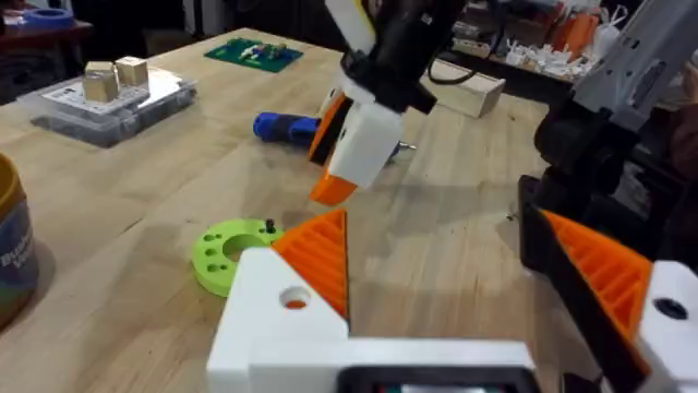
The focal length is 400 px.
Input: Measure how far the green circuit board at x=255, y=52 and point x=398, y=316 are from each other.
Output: Looks like 732 mm.
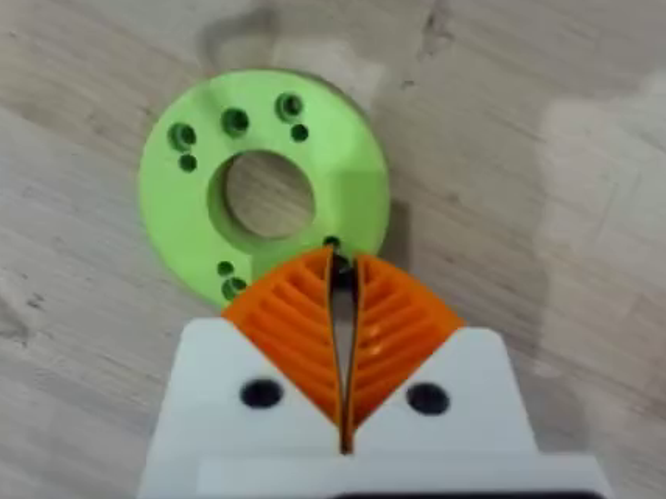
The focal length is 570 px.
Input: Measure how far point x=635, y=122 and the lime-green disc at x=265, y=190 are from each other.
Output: Looks like 137 mm.
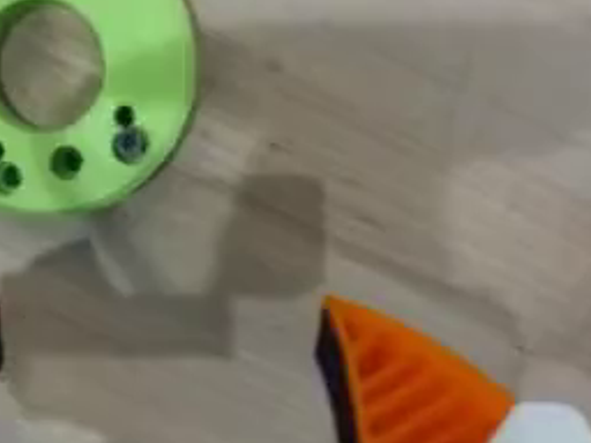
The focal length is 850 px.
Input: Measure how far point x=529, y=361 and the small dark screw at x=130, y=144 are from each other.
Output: Looks like 147 mm.
